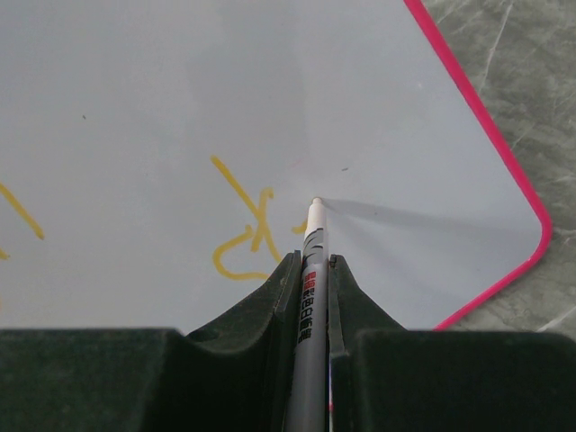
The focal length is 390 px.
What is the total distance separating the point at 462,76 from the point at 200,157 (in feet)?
0.38

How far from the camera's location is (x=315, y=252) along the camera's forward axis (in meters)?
0.14

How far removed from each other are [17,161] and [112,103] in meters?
0.05

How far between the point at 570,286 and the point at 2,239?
29.9 centimetres

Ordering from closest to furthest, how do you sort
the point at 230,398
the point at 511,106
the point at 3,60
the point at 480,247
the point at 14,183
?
the point at 230,398 < the point at 3,60 < the point at 14,183 < the point at 480,247 < the point at 511,106

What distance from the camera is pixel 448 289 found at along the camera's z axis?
213 millimetres

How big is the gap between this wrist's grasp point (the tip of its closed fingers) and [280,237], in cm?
4.6

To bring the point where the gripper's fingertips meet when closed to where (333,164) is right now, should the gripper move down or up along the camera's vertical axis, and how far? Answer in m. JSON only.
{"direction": "up", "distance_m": 0.041}

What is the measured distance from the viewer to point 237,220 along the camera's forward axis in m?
0.19

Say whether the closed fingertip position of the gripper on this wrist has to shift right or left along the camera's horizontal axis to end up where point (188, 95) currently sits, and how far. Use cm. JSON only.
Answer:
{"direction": "left", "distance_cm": 5.0}

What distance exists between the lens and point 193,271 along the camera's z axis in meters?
0.20

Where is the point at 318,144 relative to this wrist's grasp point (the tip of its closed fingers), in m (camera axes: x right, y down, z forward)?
(0.002, -0.049, 0.021)

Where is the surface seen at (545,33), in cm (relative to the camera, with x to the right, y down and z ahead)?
(17.5, -12.4, 24.5)

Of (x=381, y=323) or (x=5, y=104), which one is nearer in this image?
(x=381, y=323)

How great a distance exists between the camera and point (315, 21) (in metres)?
0.15

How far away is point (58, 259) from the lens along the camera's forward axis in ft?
0.63

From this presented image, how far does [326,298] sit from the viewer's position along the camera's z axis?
0.11m

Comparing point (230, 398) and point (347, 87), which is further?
point (347, 87)

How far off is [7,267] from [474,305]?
0.24 m

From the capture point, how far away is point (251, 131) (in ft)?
0.55

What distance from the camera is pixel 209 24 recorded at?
0.15m

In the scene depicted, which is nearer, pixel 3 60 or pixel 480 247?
pixel 3 60

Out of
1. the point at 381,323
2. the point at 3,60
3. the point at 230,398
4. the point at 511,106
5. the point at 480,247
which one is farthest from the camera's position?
the point at 511,106

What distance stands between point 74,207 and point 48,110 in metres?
0.04

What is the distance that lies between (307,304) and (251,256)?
0.09 meters

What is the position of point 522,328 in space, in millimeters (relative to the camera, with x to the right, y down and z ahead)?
(144, 69, 225)

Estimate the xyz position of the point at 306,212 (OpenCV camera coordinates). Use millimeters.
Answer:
(9, -2, 186)
